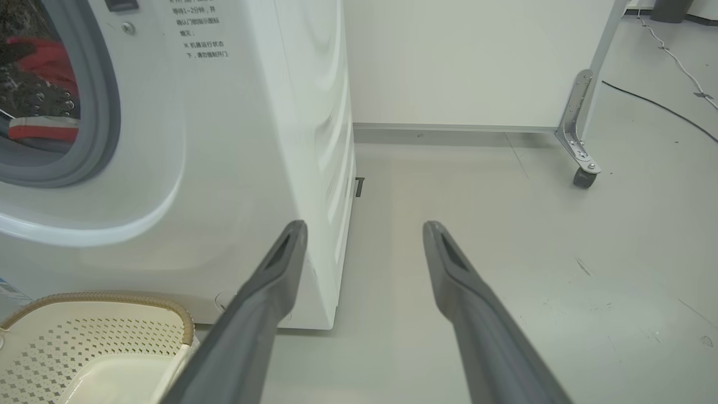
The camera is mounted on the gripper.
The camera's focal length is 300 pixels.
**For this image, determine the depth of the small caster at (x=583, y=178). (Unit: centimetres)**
70 centimetres.

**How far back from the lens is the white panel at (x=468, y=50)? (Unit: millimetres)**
674 millimetres.

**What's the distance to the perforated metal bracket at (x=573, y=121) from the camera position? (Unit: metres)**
0.76 metres.

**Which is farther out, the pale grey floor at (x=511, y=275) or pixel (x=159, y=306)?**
The pale grey floor at (x=511, y=275).

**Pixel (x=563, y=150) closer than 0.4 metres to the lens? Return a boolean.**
False

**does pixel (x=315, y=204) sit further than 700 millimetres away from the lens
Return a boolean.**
False

